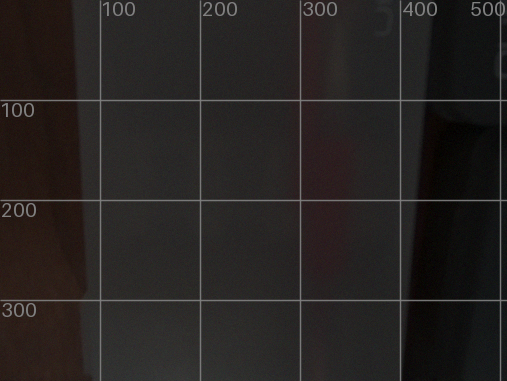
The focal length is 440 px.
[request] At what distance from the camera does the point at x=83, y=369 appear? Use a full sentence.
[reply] The point at x=83, y=369 is at a depth of 5.0 in.
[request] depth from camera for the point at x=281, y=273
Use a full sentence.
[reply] From where the picture was taken, the point at x=281, y=273 is about 4.1 in away.
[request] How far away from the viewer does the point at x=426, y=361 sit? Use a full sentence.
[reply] The distance from the camera to the point at x=426, y=361 comes out to 4.2 in.
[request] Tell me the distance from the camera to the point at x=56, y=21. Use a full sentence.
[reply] The point at x=56, y=21 has a depth from the camera of 4.0 in.
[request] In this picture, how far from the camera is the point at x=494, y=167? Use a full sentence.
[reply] In this image, the depth of the point at x=494, y=167 is roughly 3.6 in.
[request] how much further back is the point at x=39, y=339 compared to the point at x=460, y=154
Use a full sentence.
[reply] Relative to the camera, the point at x=39, y=339 is deeper than the point at x=460, y=154 by 1.0 in.
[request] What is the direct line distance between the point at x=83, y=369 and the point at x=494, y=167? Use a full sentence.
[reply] As the crow flies, the point at x=83, y=369 to the point at x=494, y=167 is 4.5 in.
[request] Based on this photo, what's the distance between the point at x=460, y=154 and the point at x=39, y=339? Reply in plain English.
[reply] Straight-line distance, the point at x=460, y=154 to the point at x=39, y=339: 4.6 in.
